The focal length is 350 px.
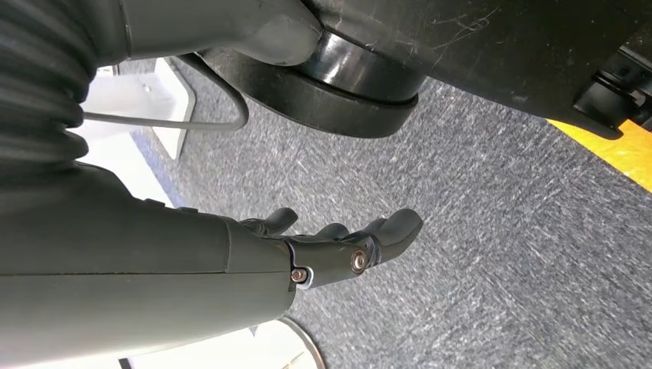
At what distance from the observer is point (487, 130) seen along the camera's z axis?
624mm

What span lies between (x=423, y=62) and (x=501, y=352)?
26.96 inches

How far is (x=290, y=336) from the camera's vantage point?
1004mm

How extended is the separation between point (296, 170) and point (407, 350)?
1.712 ft

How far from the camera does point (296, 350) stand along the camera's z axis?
0.989 m

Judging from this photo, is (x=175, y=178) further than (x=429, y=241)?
Yes

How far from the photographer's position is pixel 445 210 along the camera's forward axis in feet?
2.261

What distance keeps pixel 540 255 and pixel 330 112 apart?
0.581m

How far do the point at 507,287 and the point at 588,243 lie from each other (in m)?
0.154

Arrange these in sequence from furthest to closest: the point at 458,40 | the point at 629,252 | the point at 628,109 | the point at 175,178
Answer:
the point at 175,178, the point at 629,252, the point at 628,109, the point at 458,40

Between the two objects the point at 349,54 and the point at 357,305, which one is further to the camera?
the point at 357,305

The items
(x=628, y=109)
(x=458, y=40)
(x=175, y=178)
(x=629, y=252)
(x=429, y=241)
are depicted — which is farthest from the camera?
(x=175, y=178)

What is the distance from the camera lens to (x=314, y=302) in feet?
3.138

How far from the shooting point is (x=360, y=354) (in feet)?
2.839

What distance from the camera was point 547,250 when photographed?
0.580 m

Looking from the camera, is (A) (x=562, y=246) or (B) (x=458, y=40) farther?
(A) (x=562, y=246)

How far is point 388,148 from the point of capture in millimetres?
759

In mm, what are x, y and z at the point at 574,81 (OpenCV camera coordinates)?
(124, -51, 171)

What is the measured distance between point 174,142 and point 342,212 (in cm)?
78.3

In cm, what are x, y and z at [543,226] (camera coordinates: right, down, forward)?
(37.0, 7.3, 58.1)

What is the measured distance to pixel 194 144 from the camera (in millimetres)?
1272

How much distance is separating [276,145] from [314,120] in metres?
0.836

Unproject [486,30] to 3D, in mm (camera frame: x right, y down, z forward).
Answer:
(67, -64, 143)
